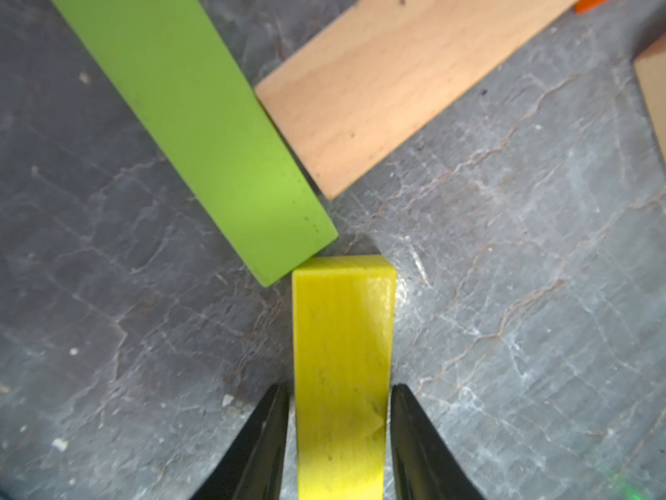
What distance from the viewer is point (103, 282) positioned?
0.264 ft

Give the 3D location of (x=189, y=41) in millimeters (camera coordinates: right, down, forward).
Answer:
(-31, -42, 59)

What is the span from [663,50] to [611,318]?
0.285 ft

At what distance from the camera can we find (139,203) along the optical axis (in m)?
0.076

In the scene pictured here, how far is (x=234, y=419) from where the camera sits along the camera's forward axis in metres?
0.097

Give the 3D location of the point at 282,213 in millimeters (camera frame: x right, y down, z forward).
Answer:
(-13, -9, 72)

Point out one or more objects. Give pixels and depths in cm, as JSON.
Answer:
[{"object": "green block", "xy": [209, 130], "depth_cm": 6.4}, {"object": "yellow block", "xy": [341, 346], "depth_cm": 7.9}, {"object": "tan block", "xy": [364, 99], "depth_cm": 6.6}]

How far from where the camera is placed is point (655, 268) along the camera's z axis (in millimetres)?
107

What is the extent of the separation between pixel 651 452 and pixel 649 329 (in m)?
0.066

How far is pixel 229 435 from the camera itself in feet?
0.323

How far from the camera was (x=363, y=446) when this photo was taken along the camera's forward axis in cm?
8.9

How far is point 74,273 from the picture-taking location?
3.10 inches

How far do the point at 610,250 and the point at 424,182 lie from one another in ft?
0.256

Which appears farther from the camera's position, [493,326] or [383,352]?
[493,326]

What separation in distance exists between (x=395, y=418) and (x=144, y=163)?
0.099m

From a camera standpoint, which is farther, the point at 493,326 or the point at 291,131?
the point at 493,326

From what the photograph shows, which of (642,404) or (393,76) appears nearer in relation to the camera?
(393,76)

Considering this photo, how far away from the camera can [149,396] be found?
9.1cm
